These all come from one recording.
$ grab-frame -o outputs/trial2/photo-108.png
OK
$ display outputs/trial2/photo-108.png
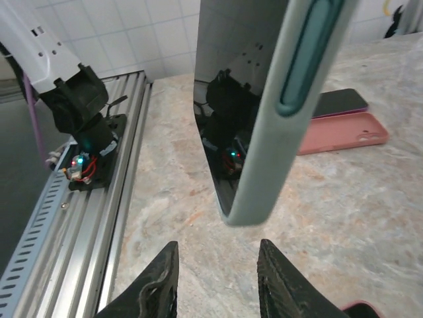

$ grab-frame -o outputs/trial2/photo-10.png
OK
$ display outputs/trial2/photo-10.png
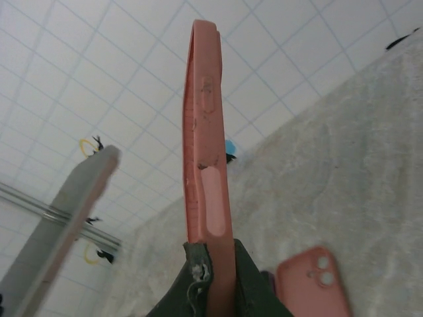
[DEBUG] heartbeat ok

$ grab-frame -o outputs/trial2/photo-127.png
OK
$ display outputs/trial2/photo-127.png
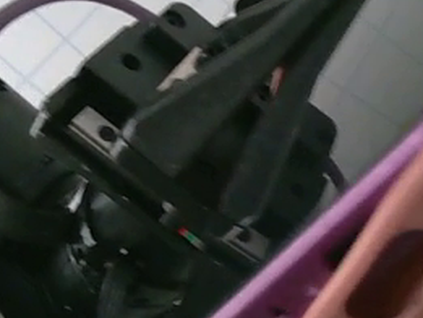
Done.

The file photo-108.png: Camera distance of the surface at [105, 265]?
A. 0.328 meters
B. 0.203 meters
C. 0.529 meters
A
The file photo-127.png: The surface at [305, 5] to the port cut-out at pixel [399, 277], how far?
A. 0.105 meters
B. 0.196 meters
A
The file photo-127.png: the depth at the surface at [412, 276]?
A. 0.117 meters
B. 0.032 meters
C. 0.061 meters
C
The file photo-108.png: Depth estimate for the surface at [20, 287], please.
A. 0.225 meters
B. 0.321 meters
B
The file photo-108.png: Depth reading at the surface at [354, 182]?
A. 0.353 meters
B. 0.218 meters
A
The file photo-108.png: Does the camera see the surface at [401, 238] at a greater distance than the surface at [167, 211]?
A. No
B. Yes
A
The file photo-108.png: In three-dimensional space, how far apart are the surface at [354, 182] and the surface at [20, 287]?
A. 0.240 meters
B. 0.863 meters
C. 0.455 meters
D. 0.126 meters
C
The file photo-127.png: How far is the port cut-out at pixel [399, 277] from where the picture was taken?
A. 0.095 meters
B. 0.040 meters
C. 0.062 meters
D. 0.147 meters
C
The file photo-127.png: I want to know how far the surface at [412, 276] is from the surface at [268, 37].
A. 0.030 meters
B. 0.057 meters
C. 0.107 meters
C
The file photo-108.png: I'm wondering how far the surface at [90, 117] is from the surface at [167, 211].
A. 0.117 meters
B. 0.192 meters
B
